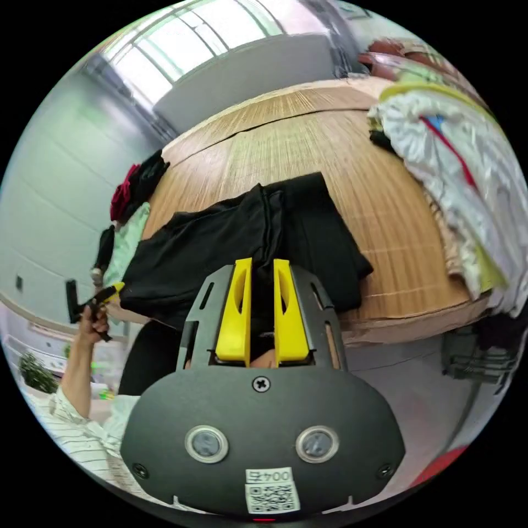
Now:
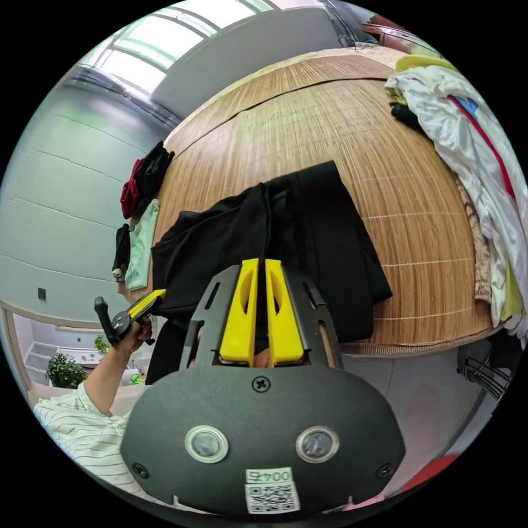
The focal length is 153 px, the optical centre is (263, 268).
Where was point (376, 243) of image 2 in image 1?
[355, 235]
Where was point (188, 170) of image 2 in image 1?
[184, 179]
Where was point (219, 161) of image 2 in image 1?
[216, 172]
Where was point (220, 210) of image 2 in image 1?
[217, 210]
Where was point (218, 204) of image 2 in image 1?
[215, 205]
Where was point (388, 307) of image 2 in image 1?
[370, 284]
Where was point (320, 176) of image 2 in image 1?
[309, 182]
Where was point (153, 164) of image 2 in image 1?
[149, 170]
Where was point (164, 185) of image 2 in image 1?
[157, 191]
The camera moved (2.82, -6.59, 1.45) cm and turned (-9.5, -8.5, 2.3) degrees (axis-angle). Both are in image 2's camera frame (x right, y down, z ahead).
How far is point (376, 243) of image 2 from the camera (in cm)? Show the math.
Same point in image 1: (355, 235)
Lens distortion: too large to triangulate
Depth ≈ 18.5 cm
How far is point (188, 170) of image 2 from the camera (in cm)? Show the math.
Same point in image 1: (184, 179)
Lens distortion: too large to triangulate
Depth ≈ 53.8 cm
